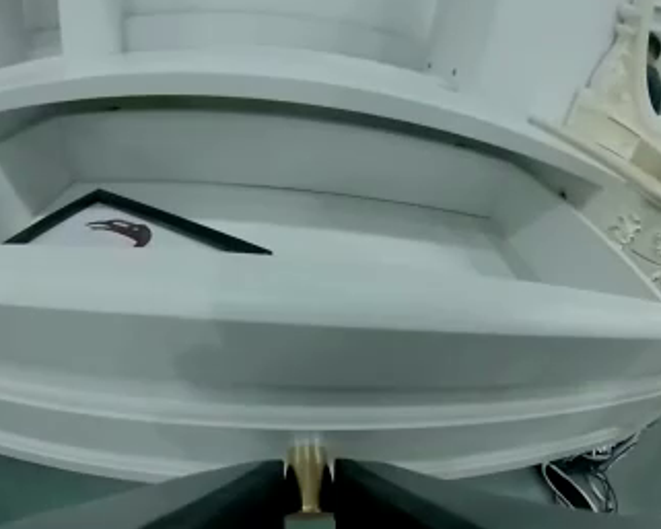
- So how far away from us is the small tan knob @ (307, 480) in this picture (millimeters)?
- About 88mm.
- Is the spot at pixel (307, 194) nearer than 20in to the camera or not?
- Yes
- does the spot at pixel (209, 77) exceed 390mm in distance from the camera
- No
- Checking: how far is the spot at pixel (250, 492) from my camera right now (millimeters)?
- It's about 68mm away.
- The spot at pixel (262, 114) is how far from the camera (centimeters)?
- Close to 31cm.
